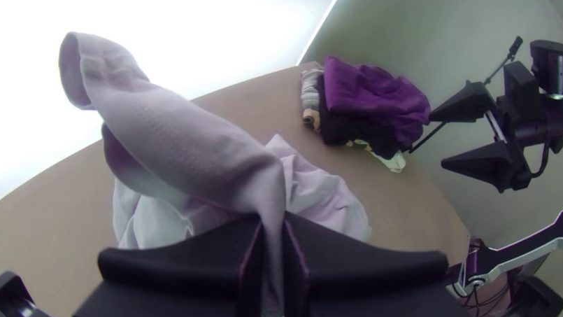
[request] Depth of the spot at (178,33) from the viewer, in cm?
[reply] Maybe 48.4 cm.
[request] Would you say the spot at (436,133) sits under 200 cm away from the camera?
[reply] Yes.
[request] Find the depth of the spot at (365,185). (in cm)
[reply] Depth: 48.2 cm.
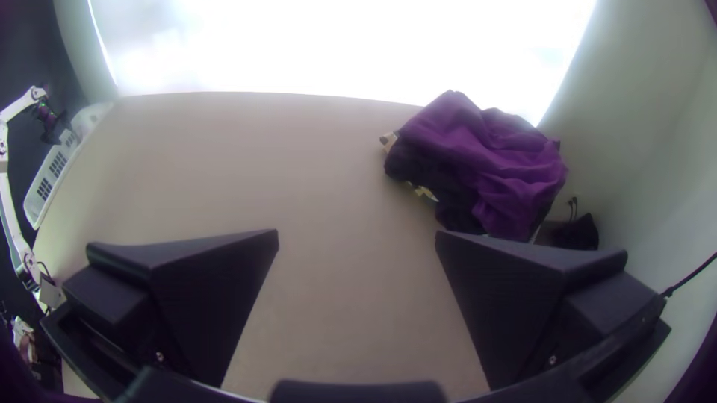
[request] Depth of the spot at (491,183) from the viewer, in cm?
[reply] Maybe 30.0 cm.
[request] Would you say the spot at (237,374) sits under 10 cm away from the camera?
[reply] No.
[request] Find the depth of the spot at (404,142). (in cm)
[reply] Depth: 40.8 cm.
